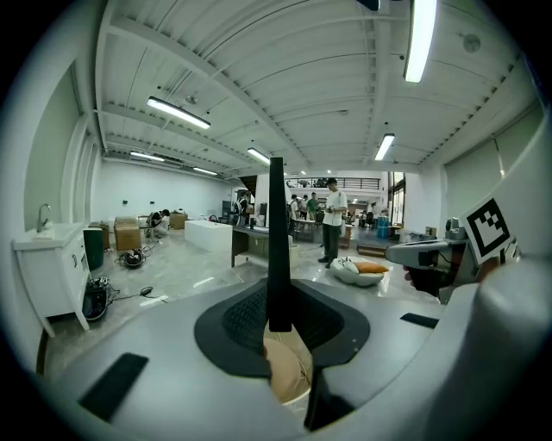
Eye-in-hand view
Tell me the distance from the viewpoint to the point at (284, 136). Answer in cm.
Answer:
283 cm.
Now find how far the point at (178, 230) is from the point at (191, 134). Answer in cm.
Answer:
379 cm.
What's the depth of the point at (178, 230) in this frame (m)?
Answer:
4.61 m.
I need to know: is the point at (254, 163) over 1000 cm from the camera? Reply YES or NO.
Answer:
NO.
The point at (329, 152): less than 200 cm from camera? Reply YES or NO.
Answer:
NO.
